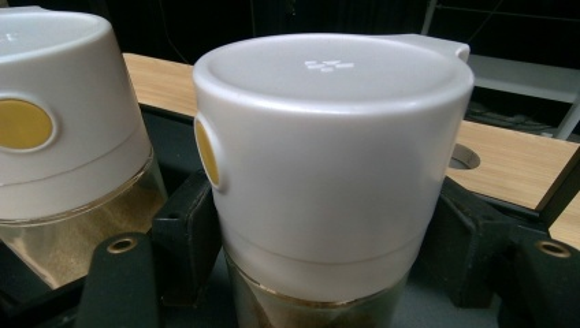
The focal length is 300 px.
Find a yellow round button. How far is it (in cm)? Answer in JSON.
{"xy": [25, 120], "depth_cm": 7.5}
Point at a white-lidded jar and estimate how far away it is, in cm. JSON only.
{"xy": [84, 192], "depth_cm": 9.5}
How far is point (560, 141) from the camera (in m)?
0.316
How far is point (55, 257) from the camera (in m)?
0.106
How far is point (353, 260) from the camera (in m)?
0.055
